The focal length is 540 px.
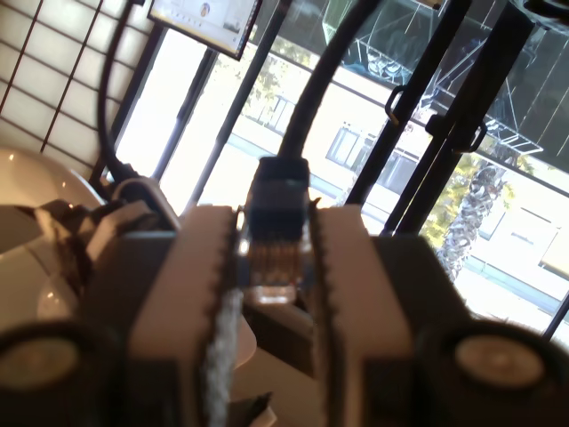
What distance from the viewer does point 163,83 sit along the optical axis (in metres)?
2.622

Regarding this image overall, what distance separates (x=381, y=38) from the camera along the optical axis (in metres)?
2.822

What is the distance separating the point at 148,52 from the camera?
2.504 metres

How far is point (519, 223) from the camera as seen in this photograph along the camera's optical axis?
3.152 metres

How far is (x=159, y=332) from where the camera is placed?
0.078 metres

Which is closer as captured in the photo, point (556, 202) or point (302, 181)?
point (302, 181)

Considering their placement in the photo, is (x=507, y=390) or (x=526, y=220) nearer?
(x=507, y=390)

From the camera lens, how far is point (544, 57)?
2789 millimetres

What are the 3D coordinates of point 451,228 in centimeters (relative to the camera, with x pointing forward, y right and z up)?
(319.4, 99.3, -6.6)

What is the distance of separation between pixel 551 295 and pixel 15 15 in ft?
10.522

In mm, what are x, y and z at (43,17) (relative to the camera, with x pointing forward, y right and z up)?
(2439, -1069, 891)

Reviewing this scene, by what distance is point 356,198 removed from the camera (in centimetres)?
256.9

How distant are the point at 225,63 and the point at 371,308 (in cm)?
269.6

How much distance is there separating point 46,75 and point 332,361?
273.7 centimetres

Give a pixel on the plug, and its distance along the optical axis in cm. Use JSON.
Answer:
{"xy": [274, 258], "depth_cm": 11.2}

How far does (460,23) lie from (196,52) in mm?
1201

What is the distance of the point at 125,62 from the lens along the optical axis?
2524 mm
